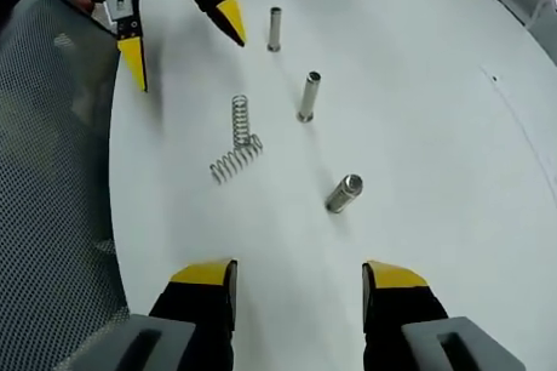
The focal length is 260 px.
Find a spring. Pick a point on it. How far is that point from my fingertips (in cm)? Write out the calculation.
Where the fingertips would meet: at (301, 269), depth: about 12.5 cm
Spring: at (237, 159), depth: about 23.1 cm
Ahead = object depth - fingertip depth = 23.1 - 12.5 = 10.6 cm
Right of the fingertips: about -5.5 cm
Down from the fingertips: about -5.5 cm
Total distance = sqrt(ahead^2 + right^2 + down^2) = sqrt(10.6^2 + (-5.5)^2 + (-5.5)^2) = 13.1 cm
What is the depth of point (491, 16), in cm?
51.8
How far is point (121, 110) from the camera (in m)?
0.24
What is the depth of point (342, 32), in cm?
33.7
